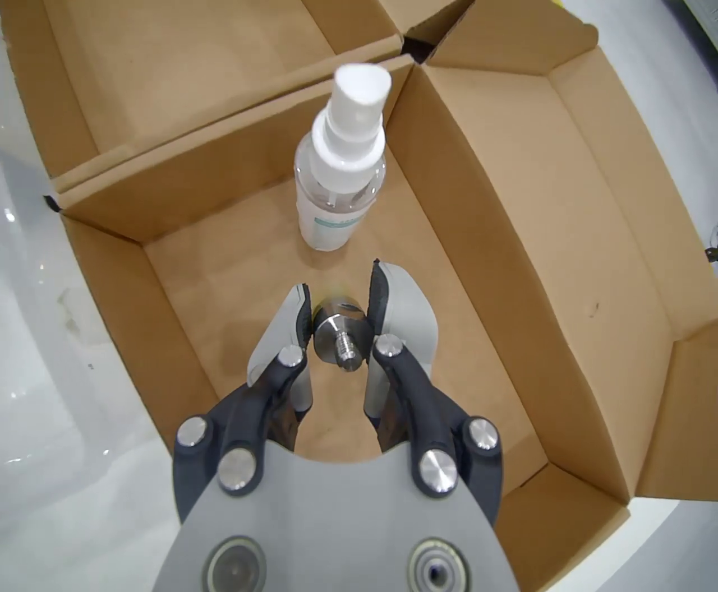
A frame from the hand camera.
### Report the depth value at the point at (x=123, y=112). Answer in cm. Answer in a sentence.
The estimated depth of the point at (x=123, y=112) from the camera is 19cm.

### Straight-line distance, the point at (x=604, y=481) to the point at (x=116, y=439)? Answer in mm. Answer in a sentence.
The estimated distance from the point at (x=116, y=439) to the point at (x=604, y=481) is 347mm.

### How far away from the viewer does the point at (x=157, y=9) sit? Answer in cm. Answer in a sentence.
The range from the camera to the point at (x=157, y=9) is 20cm.

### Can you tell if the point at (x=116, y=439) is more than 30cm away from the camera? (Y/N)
N

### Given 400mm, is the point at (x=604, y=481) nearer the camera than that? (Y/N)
Y

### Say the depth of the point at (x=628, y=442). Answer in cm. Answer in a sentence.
The estimated depth of the point at (x=628, y=442) from the camera is 16cm.

